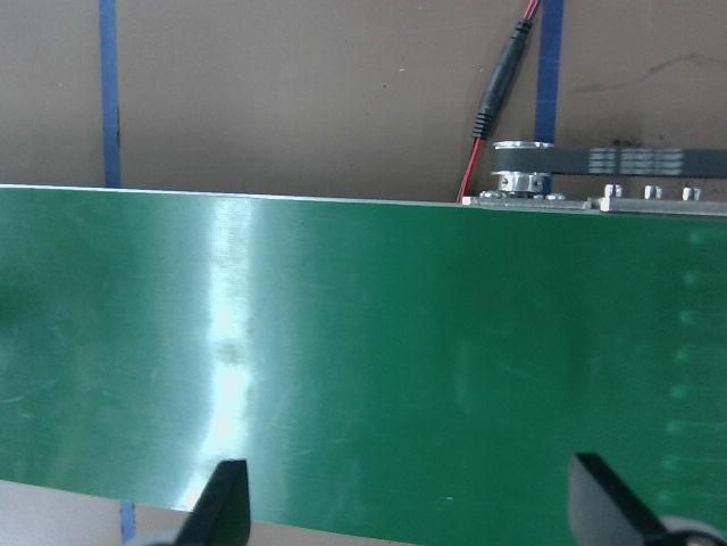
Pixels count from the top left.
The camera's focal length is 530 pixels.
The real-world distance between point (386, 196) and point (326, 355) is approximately 3.9 in.
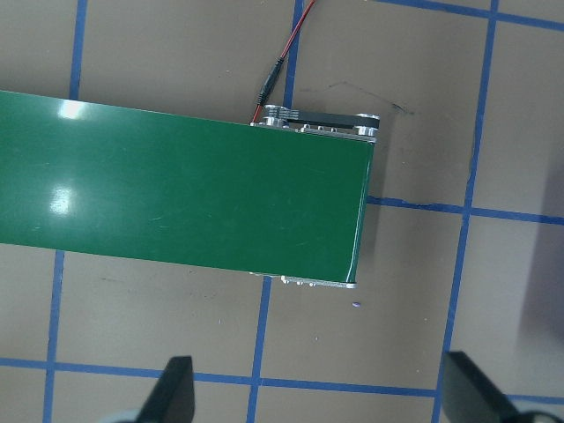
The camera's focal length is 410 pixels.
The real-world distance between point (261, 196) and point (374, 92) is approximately 7.7 in.
